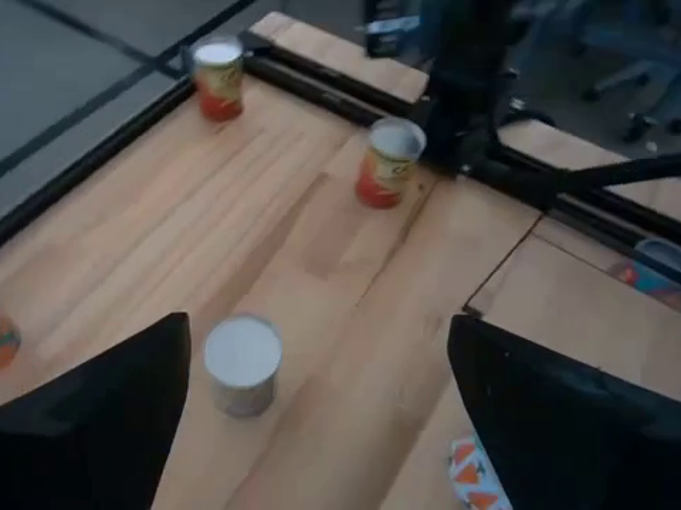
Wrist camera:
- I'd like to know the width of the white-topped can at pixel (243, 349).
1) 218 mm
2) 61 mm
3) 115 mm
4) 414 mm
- 2) 61 mm
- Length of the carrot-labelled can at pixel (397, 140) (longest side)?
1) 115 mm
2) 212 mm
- 1) 115 mm
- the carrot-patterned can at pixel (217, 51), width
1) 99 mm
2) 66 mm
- 2) 66 mm
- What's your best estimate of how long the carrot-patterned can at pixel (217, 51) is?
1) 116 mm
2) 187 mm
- 1) 116 mm
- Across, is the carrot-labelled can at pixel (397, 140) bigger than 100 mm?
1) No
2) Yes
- 1) No
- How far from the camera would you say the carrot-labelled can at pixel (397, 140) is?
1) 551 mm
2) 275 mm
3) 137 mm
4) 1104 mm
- 1) 551 mm
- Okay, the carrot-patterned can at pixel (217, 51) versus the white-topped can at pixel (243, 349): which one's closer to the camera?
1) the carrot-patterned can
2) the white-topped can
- 2) the white-topped can
